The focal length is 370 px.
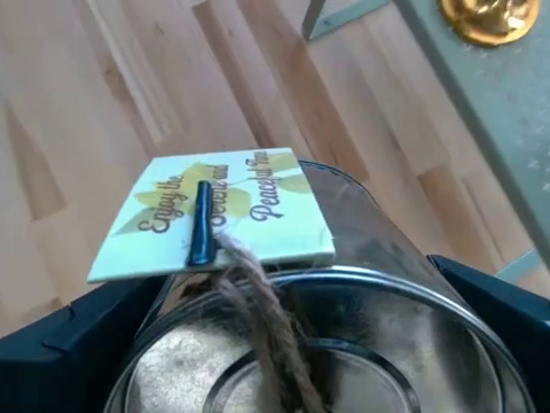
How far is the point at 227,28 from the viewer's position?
0.369m

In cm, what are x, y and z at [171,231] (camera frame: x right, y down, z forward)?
(-2.1, 0.5, 7.3)

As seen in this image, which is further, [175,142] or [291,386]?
[175,142]

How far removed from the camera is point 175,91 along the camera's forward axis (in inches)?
14.05

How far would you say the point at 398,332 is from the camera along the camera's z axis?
0.068m

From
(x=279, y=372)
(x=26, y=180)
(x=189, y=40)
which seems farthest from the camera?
(x=189, y=40)

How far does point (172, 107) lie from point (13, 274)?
208 millimetres

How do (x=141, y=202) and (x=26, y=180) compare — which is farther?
(x=26, y=180)

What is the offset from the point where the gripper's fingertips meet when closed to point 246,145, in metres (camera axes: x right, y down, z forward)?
(-0.036, -0.078, 0.254)

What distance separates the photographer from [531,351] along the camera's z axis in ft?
0.225

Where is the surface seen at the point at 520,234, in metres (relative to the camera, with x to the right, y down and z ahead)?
(0.263, 0.030, 0.398)

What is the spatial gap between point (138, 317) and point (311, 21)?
347 mm

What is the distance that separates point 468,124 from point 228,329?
228mm

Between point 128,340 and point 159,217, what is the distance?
0.026 m

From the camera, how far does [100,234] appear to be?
13.20 inches

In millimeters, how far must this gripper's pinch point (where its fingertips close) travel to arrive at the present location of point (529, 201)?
193

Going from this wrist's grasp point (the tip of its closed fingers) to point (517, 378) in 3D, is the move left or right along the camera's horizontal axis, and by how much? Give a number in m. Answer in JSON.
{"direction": "right", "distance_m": 0.038}

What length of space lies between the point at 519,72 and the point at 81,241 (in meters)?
0.364

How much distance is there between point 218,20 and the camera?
36.9cm

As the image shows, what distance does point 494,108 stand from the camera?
0.758ft

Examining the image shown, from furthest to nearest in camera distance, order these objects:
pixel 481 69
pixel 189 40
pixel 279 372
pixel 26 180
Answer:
pixel 189 40 > pixel 26 180 > pixel 481 69 > pixel 279 372

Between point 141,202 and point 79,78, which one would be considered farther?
point 79,78

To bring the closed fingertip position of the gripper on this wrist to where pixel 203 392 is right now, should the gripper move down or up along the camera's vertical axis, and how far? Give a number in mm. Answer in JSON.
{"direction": "down", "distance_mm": 17}

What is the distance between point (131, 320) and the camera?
0.078 metres

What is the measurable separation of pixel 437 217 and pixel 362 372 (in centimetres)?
35.1

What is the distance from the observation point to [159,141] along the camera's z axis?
35.1 centimetres

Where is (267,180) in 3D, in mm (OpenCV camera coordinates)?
(-2, -7, 94)
